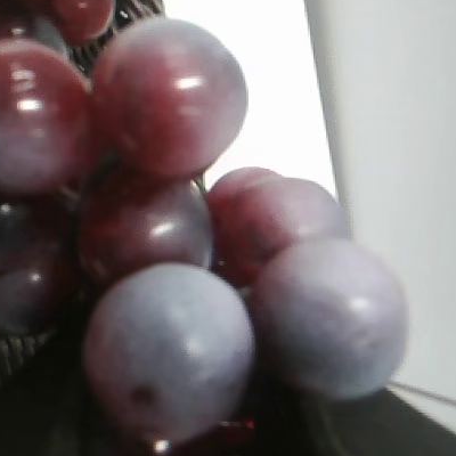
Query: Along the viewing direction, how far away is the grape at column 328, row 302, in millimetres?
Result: 73
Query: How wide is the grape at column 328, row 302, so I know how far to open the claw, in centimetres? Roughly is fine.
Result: 2
